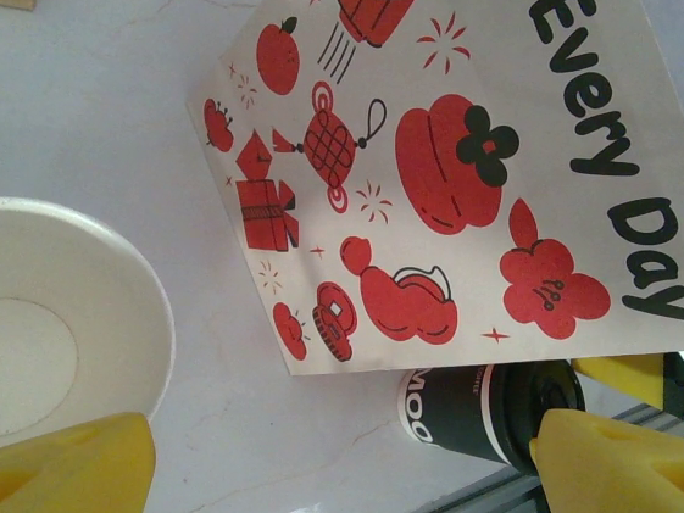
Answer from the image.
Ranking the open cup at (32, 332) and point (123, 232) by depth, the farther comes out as point (123, 232).
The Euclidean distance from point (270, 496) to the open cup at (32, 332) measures 17.6 cm.
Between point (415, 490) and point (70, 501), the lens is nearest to point (70, 501).
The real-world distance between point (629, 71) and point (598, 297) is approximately 7.5 cm.
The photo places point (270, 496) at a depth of 31.0 cm.
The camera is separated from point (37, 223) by 14.2 cm.
